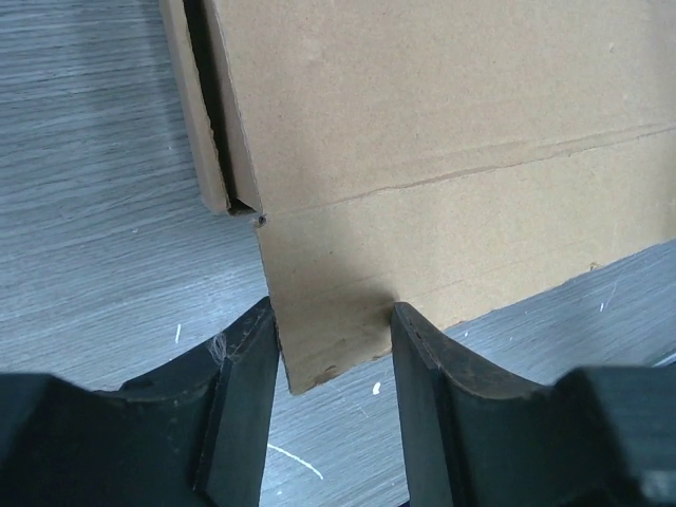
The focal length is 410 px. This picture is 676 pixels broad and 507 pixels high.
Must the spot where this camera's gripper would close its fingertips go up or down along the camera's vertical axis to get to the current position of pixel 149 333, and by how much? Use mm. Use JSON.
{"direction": "down", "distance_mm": 23}

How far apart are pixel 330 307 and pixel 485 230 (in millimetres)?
68

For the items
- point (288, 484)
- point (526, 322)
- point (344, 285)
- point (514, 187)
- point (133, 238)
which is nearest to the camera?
point (344, 285)

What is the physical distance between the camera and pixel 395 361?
135 millimetres

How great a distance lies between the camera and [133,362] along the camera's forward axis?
0.687ft

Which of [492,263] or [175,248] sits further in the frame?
[175,248]

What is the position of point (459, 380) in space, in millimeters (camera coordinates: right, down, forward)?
(22, 23, 76)

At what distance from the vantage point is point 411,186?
5.58 inches

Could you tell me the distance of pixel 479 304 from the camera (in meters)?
0.16

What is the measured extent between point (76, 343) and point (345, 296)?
14.3cm

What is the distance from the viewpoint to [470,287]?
0.526ft

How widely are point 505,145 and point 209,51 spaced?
11.0 centimetres

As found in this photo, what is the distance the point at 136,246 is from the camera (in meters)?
0.20

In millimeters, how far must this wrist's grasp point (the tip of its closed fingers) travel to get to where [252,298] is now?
91

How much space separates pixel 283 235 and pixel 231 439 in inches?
2.45

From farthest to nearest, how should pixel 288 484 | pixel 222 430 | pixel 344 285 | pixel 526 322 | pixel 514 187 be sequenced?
pixel 526 322 → pixel 288 484 → pixel 514 187 → pixel 344 285 → pixel 222 430

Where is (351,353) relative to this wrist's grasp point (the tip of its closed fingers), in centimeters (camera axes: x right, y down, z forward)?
(0.7, 1.7, -0.5)

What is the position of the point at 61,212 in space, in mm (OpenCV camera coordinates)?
(-122, -19, 181)

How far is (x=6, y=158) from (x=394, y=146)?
15.8cm

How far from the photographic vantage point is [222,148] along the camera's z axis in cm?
15.4

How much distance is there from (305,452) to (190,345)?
112mm

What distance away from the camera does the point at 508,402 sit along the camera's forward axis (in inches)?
1.81

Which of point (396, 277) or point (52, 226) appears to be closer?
point (396, 277)

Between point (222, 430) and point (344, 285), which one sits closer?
point (222, 430)

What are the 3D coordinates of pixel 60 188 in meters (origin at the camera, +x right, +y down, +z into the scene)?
(-0.121, -0.029, 0.178)

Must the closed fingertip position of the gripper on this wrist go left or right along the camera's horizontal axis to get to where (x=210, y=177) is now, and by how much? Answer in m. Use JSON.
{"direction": "left", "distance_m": 0.046}

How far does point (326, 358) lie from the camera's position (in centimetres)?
14.1
